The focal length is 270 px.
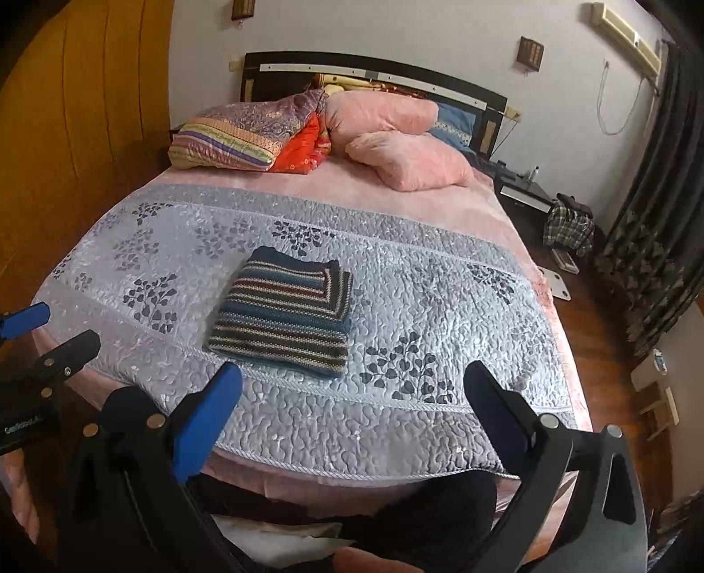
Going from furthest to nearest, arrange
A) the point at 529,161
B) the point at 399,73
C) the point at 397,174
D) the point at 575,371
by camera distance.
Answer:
the point at 529,161 > the point at 399,73 > the point at 397,174 > the point at 575,371

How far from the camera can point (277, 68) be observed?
1.443m

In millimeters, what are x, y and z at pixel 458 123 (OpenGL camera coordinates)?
(698, 1078, -1480)

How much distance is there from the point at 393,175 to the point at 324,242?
18.81 inches

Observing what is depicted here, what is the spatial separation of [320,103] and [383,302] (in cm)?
97.0

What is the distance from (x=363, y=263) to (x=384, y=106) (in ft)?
2.792

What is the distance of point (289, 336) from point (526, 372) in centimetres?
53.8

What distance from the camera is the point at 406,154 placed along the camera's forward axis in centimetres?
98.3

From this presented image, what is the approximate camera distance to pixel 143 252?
0.612 m

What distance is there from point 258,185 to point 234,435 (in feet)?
2.818

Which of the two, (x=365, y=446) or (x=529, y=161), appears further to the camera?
(x=529, y=161)

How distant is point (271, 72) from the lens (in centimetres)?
146.4

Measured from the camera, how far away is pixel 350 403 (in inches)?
17.62

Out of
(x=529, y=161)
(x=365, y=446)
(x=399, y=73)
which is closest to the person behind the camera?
(x=365, y=446)

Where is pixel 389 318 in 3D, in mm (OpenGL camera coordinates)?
(81, -69, -593)

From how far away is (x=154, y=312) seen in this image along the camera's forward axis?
49.8 cm

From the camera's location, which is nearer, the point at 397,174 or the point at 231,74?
the point at 397,174

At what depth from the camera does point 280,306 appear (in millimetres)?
501

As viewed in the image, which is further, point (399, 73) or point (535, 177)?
point (535, 177)

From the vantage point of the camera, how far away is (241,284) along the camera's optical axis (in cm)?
51.9

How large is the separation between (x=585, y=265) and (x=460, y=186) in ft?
5.721

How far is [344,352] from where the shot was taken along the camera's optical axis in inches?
18.51

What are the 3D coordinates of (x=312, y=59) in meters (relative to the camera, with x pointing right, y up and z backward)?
(-0.272, 1.572, -1.398)
